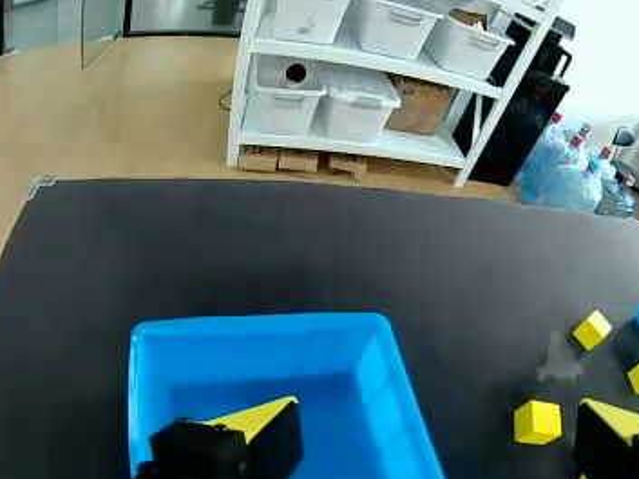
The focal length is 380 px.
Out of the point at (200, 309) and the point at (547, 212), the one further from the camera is the point at (547, 212).
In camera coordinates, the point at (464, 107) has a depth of 1.83 meters.
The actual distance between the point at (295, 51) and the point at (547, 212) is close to 1.10 meters.
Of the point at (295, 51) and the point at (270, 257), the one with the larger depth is the point at (295, 51).
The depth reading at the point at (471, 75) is 1.41 meters.
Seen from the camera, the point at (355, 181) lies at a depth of 1.67 meters.
